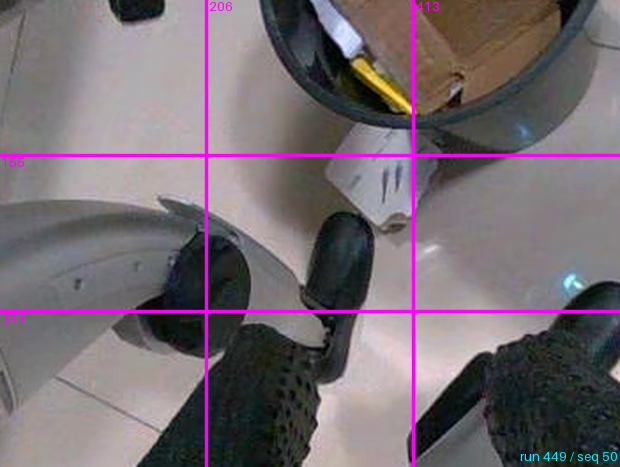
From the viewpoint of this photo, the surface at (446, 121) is 0.502 metres away.
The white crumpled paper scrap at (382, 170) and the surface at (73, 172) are 0.423 metres apart.
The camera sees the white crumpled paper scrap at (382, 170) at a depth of 0.682 metres.
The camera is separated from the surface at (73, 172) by 0.906 metres.
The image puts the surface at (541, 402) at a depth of 0.081 metres.
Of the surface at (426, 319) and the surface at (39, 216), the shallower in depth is the surface at (39, 216).
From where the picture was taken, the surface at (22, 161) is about 0.944 metres away.
